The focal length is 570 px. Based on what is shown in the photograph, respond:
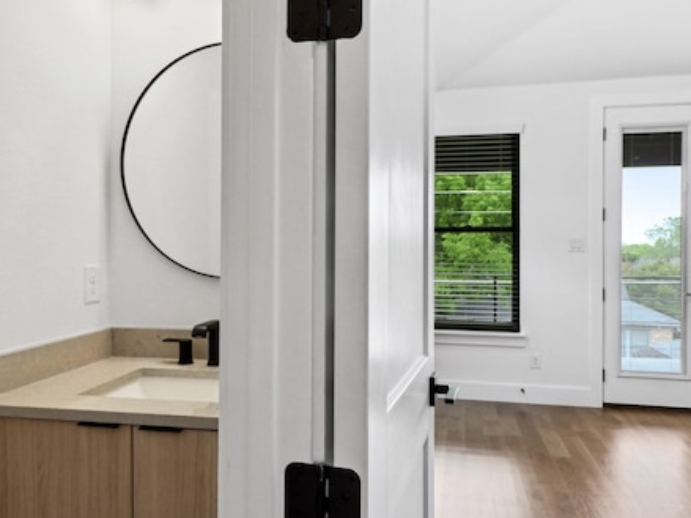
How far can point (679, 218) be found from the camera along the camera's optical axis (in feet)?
13.8

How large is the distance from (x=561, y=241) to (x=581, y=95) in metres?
1.13

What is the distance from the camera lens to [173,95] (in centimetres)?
195

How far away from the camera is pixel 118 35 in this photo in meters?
1.99

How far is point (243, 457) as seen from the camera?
0.66 m

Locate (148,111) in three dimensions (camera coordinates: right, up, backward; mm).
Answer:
(-677, 508, -1956)

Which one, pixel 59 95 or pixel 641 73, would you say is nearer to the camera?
pixel 59 95

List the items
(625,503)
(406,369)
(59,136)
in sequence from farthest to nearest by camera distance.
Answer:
(625,503), (59,136), (406,369)

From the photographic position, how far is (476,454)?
10.8 ft

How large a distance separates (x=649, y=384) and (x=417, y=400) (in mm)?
3911

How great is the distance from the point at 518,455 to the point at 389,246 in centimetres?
289

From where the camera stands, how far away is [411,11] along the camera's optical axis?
3.17ft

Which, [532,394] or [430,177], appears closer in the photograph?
[430,177]

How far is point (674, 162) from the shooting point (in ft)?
13.9

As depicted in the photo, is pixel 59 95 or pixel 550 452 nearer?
pixel 59 95

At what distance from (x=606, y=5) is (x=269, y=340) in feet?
12.8

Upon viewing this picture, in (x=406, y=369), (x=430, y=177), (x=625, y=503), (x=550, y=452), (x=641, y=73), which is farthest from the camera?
(x=641, y=73)

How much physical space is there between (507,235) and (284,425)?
412 centimetres

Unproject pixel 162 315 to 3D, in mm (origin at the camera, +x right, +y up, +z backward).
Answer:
(-638, -199, -1979)

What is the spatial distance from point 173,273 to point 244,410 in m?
1.39

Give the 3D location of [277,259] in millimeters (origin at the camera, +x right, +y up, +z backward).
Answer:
(-78, 0, -650)

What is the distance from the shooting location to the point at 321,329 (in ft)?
2.12

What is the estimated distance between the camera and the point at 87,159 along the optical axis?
1.87m
